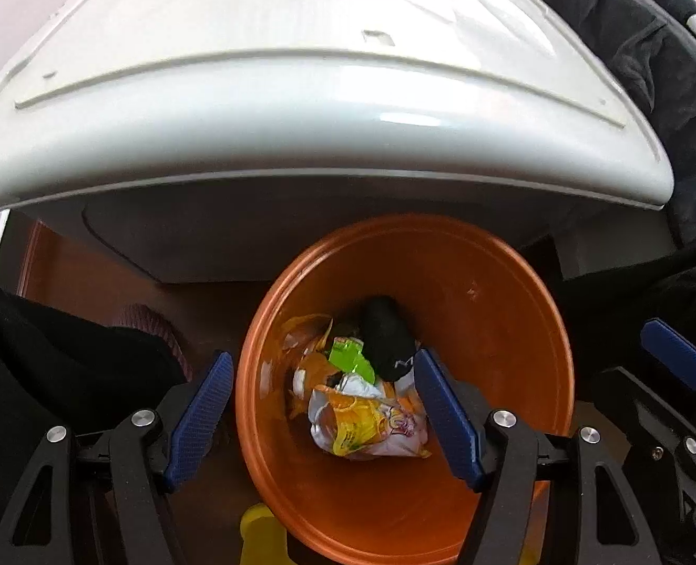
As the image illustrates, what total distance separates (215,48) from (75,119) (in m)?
0.08

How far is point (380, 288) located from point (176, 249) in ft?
0.67

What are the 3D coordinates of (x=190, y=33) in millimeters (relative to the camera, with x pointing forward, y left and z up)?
(134, 92, 150)

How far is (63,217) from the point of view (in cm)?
16.8

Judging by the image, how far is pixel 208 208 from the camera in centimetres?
20.0

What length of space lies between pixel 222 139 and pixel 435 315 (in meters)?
0.27

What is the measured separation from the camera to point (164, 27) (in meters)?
0.14

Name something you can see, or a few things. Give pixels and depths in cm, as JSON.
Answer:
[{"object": "green wrapper", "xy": [346, 356], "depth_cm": 33.9}, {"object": "orange bin", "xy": [495, 302], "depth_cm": 25.0}, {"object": "white plastic tabletop", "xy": [301, 80], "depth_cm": 12.8}, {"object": "orange juice pouch", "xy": [370, 427], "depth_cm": 26.1}]

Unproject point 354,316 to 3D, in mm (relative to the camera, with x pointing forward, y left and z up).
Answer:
(369, -7, -39)

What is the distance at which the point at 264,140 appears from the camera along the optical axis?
4.50 inches

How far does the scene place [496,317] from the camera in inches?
10.19

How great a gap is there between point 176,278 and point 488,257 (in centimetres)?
36.7

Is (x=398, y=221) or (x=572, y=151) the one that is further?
(x=398, y=221)

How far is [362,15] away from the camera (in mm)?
163

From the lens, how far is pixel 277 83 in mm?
125

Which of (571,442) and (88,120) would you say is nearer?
(571,442)

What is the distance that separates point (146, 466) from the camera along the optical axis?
2.02 inches

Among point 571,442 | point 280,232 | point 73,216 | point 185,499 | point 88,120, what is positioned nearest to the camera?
point 571,442
